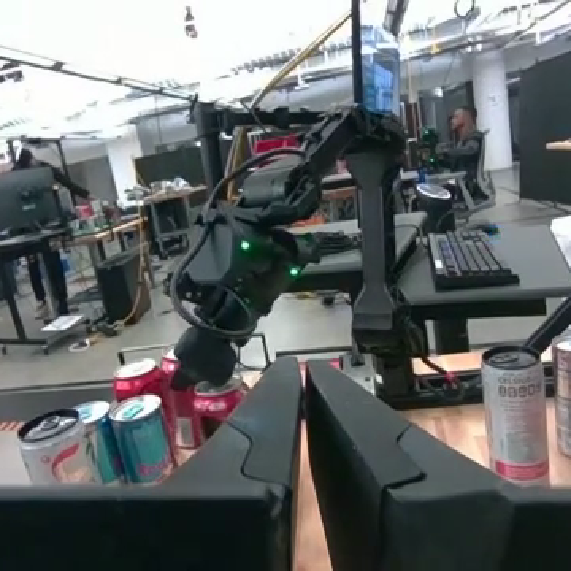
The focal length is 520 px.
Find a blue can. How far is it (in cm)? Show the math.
Pixel: (140, 419)
Opposite edges: (119, 446), (166, 434)
Span in pixels = √((166 − 119)² + (446 − 434)²) = 49 px
True span ≈ 4.6 cm
Distance from the camera = focal length × true span ÷ span in pixels = 520 × 4.6 ÷ 49 = 48.8 cm
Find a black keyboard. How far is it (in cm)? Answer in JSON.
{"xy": [467, 264], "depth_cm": 109.3}
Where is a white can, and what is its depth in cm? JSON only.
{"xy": [509, 367], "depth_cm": 50.3}
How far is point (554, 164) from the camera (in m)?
4.599
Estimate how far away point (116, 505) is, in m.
0.034
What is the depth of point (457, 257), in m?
1.147
